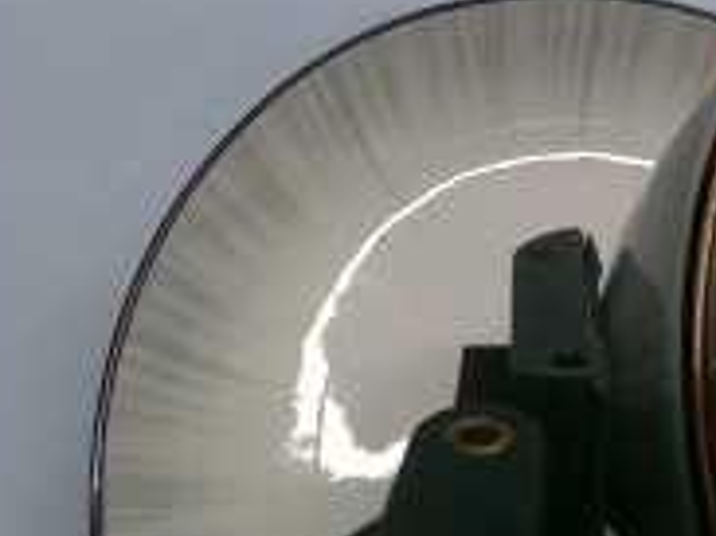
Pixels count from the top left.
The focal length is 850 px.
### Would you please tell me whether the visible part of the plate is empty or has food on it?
It looks empty.

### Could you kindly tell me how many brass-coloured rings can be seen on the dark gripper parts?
There is one brass-coloured ring.

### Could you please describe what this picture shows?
A pale, glossy round plate with grey streaks around its rim lies on a light bluish-grey surface, with dark gripper parts in front of it and a rounded grey object with a brown rim at the right edge.

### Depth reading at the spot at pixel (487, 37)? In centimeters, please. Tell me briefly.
17.0cm, roughly.

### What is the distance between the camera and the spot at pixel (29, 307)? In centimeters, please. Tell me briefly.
Depth: 17.9cm.

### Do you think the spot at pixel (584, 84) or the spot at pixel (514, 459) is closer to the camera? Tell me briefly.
The spot at pixel (514, 459) is closer to the camera.

